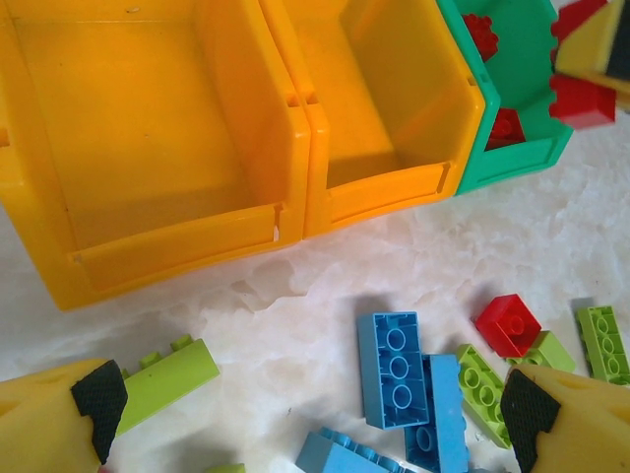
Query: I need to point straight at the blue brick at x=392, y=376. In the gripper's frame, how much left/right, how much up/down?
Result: Right: 0.047 m; down: 0.098 m.
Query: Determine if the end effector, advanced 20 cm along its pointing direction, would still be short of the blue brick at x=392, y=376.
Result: No.
